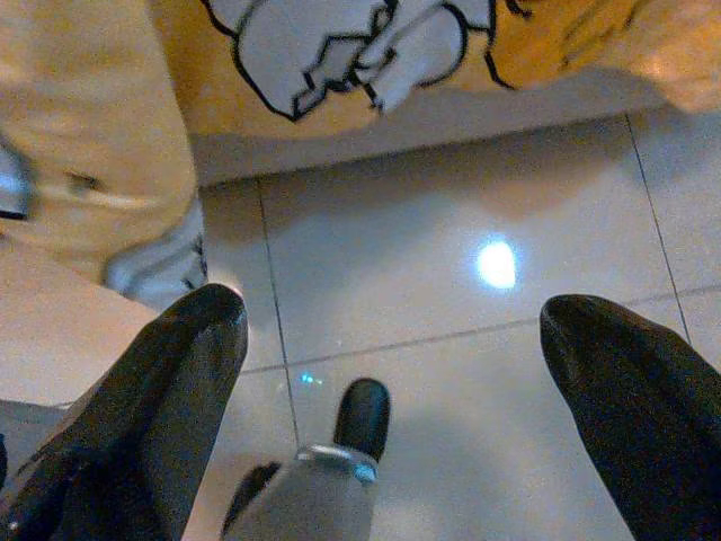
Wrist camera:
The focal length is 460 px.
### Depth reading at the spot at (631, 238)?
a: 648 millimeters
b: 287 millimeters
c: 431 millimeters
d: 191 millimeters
a: 648 millimeters

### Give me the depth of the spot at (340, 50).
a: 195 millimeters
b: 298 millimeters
b: 298 millimeters

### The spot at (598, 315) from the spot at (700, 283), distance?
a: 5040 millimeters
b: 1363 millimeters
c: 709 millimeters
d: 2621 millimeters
c: 709 millimeters

